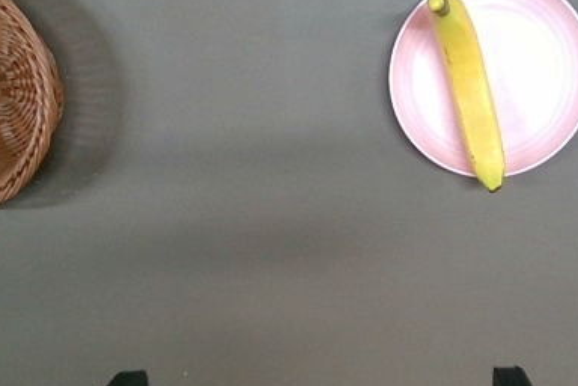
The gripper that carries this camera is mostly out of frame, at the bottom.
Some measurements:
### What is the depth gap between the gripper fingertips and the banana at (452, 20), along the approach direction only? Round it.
~0.36 metres

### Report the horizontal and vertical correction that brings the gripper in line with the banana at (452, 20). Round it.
0.09 metres right, 0.14 metres up

